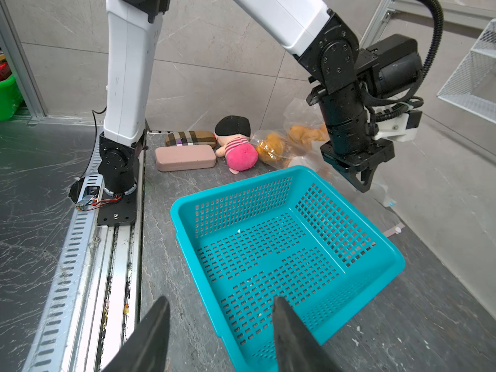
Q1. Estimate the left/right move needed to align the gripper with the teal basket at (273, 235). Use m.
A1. right: 0.108 meters

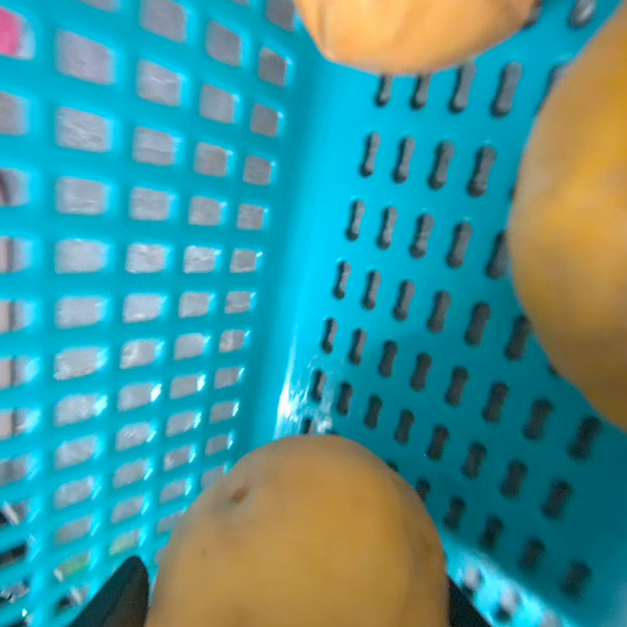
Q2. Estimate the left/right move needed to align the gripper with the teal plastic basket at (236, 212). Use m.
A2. left: 0.014 meters

